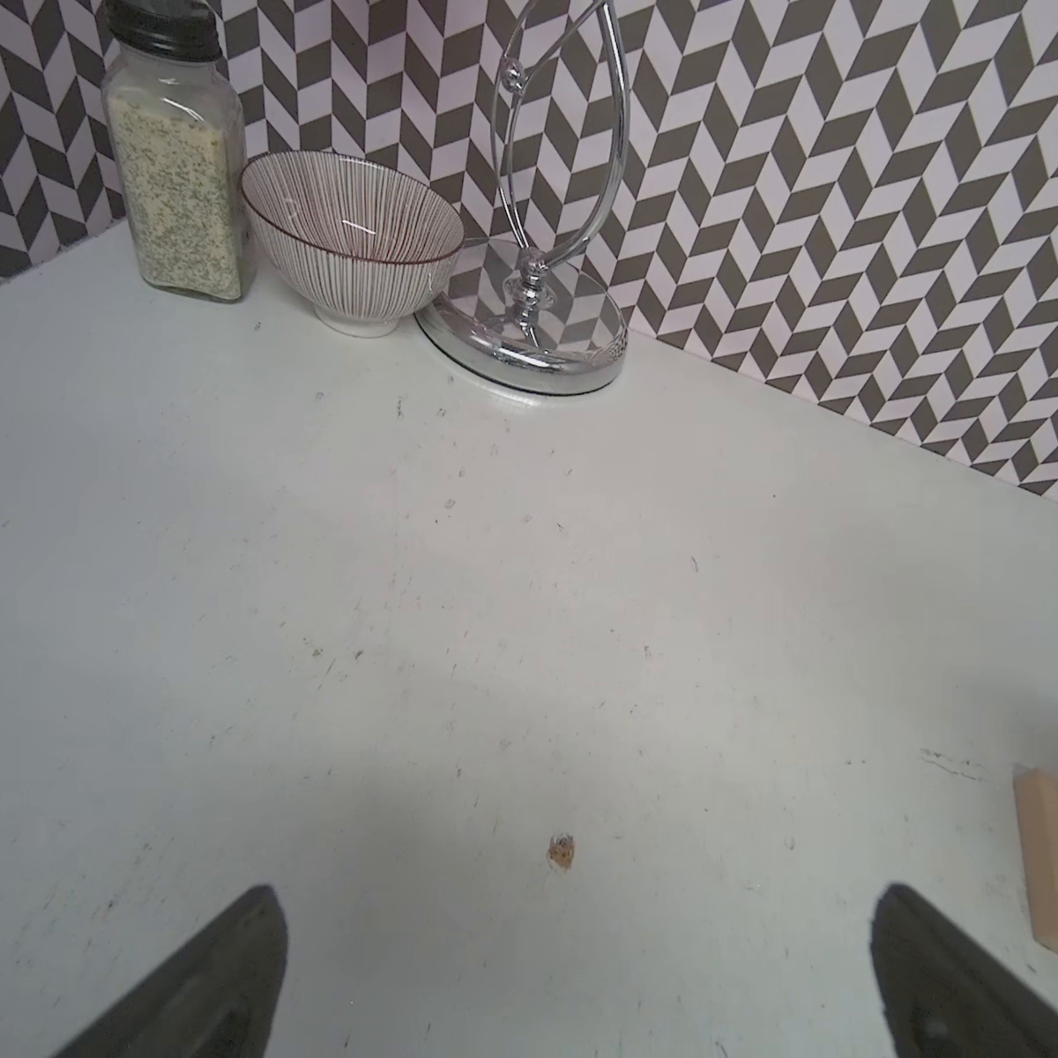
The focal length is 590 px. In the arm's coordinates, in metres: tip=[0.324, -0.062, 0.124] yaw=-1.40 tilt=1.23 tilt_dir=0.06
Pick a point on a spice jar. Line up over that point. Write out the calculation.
Spice jar: pixel (175, 108)
Going straight down, the gripper lands at: (452, 1027)
Error right in the image ~ -0.178 m
Error up in the image ~ 0.305 m
Image right, in the arm's axes = (cos(yaw), sin(yaw)) = (cos(-1.40), sin(-1.40)) = (0.170, -0.985)
Image up, in the arm's axes = (-sin(yaw), cos(yaw)) = (0.985, 0.170)
Move = error right * image right + error up * image up = -0.178 * (0.170, -0.985) + 0.305 * (0.985, 0.170) = (0.270, 0.227) m
New position = tip + move = (0.324, -0.062) + (0.270, 0.227) = (0.594, 0.165) m
Distance to move = sqrt(0.270**2 + 0.227**2) = 0.353 m
Lined up already (within 0.02 m)? 0.353 >= 0.02, so no
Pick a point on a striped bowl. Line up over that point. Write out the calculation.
Striped bowl: pixel (356, 233)
Going straight down, the gripper lands at: (452, 1027)
Error right in the image ~ -0.110 m
Error up in the image ~ 0.376 m
Image right, in the arm's axes = (cos(yaw), sin(yaw)) = (cos(-1.40), sin(-1.40)) = (0.170, -0.985)
Image up, in the arm's axes = (-sin(yaw), cos(yaw)) = (0.985, 0.170)
Move = error right * image right + error up * image up = -0.110 * (0.170, -0.985) + 0.376 * (0.985, 0.170) = (0.352, 0.172) m
New position = tip + move = (0.324, -0.062) + (0.352, 0.172) = (0.676, 0.110) m
Distance to move = sqrt(0.352**2 + 0.172**2) = 0.392 m
Lined up already (within 0.02 m)? 0.392 >= 0.02, so no
